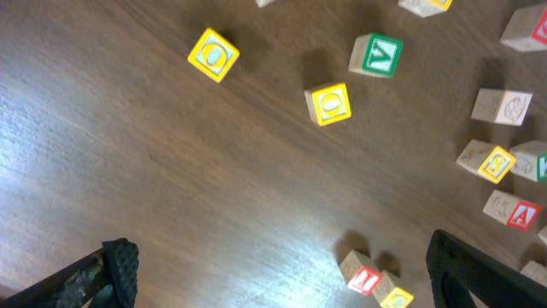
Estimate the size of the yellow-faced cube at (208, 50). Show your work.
Real span ≈ 3.1 cm
Endpoints: (197, 42), (230, 67)
Span in pixels = √((230 - 197)² + (67 - 42)²) = 41 px
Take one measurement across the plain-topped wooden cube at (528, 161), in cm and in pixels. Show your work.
Real span ≈ 4.0 cm
Endpoints: (528, 142), (528, 178)
Span in pixels = 178 - 142 = 36 px
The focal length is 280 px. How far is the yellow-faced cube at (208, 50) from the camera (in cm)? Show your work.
Depth = focal length · real span / span in pixels = 280 · 3.1 / 41 = 21.2 cm
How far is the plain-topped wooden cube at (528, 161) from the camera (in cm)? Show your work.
Depth = focal length · real span / span in pixels = 280 · 4.0 / 36 = 31.1 cm
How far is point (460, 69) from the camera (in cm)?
27.8
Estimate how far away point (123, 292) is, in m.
0.086
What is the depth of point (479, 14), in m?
0.265
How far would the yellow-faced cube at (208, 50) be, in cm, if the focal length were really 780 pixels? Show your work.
Depth = focal length · real span / span in pixels = 780 · 3.1 / 41 = 59.0 cm
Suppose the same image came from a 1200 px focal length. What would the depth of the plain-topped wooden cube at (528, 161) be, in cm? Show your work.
Depth = focal length · real span / span in pixels = 1200 · 4.0 / 36 = 133.3 cm
